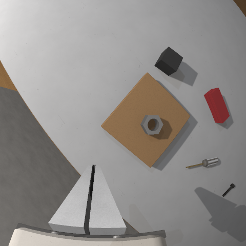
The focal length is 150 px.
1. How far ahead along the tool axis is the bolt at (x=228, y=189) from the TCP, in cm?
7.3
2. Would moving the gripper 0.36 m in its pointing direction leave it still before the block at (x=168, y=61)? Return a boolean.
false
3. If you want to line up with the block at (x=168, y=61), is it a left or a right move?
right
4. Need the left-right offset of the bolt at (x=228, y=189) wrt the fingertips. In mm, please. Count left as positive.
-371
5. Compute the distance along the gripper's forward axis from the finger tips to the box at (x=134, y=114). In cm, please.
12.9
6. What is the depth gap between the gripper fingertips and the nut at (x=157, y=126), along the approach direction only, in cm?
11.3
